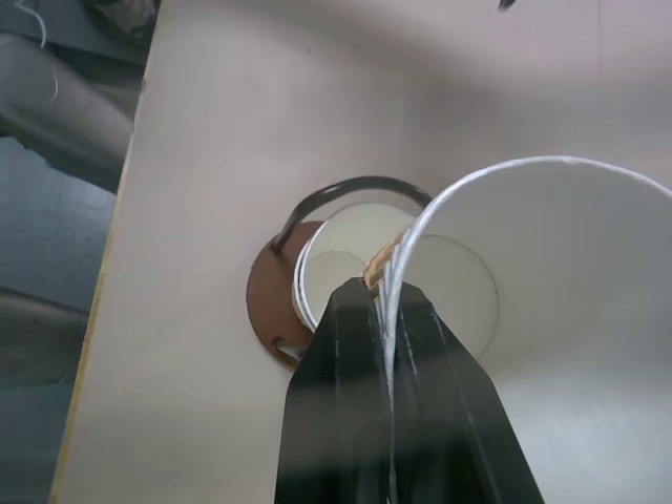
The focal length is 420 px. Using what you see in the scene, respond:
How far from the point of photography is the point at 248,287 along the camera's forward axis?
28.0cm

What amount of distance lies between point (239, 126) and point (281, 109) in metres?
0.035

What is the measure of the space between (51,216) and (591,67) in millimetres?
1062

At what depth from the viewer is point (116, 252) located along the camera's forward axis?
271 millimetres

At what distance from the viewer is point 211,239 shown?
0.285m

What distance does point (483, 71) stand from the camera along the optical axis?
0.369 m

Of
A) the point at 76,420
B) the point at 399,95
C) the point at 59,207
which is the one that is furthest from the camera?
the point at 59,207

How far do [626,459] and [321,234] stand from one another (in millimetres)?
197

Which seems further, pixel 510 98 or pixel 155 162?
pixel 510 98

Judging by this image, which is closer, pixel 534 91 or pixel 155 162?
pixel 155 162

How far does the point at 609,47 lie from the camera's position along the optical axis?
413mm

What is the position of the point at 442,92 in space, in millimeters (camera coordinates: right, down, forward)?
(96, -138, 354)

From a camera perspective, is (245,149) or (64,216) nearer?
(245,149)

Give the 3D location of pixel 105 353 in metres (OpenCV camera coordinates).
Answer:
(-0.143, 0.063, 0.262)

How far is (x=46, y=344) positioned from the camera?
0.399 m

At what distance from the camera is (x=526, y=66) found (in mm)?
383

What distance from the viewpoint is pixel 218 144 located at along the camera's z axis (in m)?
0.299

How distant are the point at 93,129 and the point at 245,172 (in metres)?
0.240

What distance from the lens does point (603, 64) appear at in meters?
0.407

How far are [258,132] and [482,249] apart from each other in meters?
0.217

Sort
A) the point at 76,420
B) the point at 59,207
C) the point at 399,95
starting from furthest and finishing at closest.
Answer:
the point at 59,207 → the point at 399,95 → the point at 76,420

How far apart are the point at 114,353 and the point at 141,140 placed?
0.145m

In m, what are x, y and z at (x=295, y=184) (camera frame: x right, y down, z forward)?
(-0.026, -0.051, 0.305)
